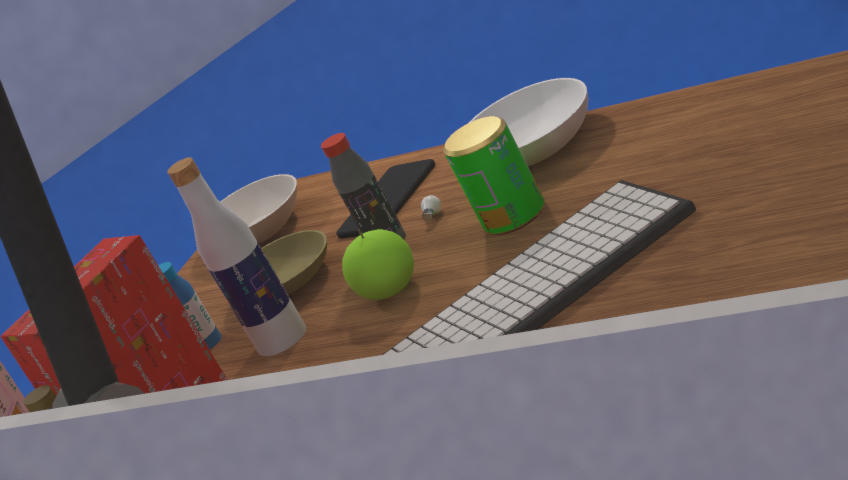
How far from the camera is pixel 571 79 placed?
88.76 inches

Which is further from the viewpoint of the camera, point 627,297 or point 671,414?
point 627,297

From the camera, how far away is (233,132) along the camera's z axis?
5320mm

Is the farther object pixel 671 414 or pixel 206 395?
pixel 206 395

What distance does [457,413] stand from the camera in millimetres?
1465

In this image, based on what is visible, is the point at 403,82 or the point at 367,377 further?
the point at 403,82

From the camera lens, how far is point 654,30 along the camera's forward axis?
4563 mm

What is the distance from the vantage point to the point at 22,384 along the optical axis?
14.719 feet

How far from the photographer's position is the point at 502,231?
6.845 ft

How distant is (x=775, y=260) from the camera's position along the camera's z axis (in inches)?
70.27

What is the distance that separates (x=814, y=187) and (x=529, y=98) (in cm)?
51.2

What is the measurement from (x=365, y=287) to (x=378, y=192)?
6.12 inches

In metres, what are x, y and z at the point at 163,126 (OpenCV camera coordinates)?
(-0.759, -0.331, 5.650)

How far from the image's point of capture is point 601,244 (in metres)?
1.931

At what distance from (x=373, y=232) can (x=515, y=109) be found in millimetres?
315

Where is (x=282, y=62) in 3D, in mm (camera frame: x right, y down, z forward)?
(-413, -517, 5651)

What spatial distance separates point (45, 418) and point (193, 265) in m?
0.759
